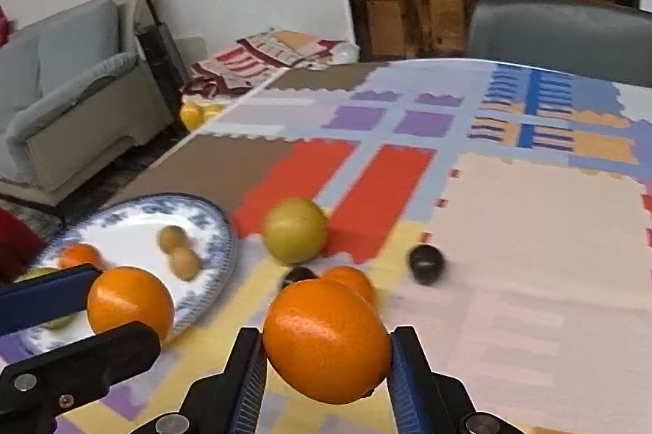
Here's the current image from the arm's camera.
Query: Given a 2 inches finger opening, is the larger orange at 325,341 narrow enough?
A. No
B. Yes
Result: B. Yes
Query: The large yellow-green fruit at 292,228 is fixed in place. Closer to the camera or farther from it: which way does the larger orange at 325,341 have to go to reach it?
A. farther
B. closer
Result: A. farther
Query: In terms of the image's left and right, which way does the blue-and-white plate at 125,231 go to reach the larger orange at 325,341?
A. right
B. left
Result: A. right
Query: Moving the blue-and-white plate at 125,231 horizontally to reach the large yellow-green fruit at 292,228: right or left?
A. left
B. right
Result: B. right
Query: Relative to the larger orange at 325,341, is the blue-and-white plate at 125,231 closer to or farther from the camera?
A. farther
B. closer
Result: A. farther
